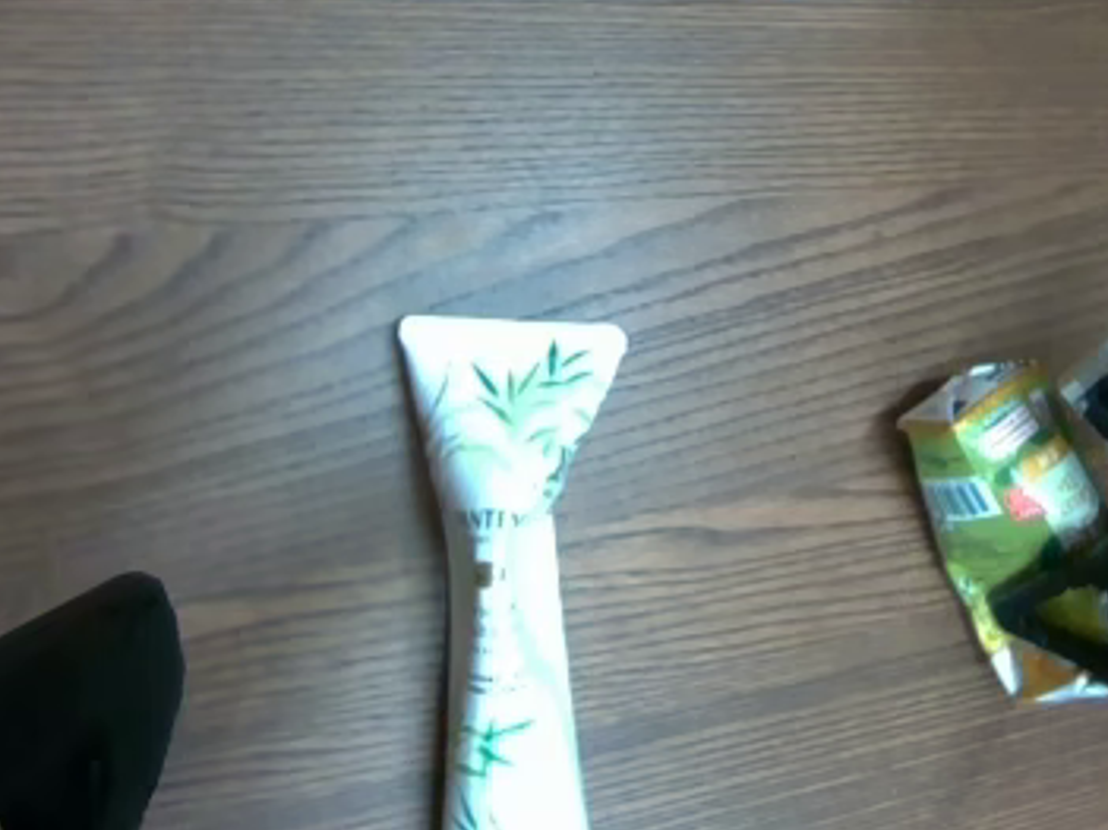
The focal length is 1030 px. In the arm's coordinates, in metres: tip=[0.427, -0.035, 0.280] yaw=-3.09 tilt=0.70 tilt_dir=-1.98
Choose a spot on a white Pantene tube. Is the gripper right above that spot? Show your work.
White Pantene tube: pixel (509, 377)
Where the gripper would land: (406, 483)
Error right in the image ≈ 0.034 m
Error up in the image ≈ 0.038 m
Image right, in the arm's axes = (cos(yaw), sin(yaw)) = (cos(-3.09), sin(-3.09)) = (-0.999, -0.052)
Image up, in the arm's axes = (-sin(yaw), cos(yaw)) = (0.052, -0.999)
Move = error right × image right + error up × image up = 0.034 × (-0.999, -0.052) + 0.038 × (0.052, -0.999) = (-0.032, -0.040) m
Target = tip + move = (0.427, -0.035) + (-0.032, -0.040) = (0.395, -0.075) m
Length of the move = √((-0.032)² + (-0.040)²) = 0.051 m
Lined up (within 0.02 m)? 0.051 ≥ 0.02, so no
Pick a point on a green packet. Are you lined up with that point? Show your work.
Green packet: pixel (1005, 487)
Where the gripper would land: (406, 483)
Error right in the image ≈ 0.216 m
Error up in the image ≈ 0.001 m
Image right, in the arm's axes = (cos(yaw), sin(yaw)) = (cos(-3.09), sin(-3.09)) = (-0.999, -0.052)
Image up, in the arm's axes = (-sin(yaw), cos(yaw)) = (0.052, -0.999)
Move = error right × image right + error up × image up = 0.216 × (-0.999, -0.052) + 0.001 × (0.052, -0.999) = (-0.216, -0.012) m
Target = tip + move = (0.427, -0.035) + (-0.216, -0.012) = (0.211, -0.047) m
Length of the move = √((-0.216)² + (-0.012)²) = 0.216 m
Lined up (within 0.02 m)? 0.216 ≥ 0.02, so no
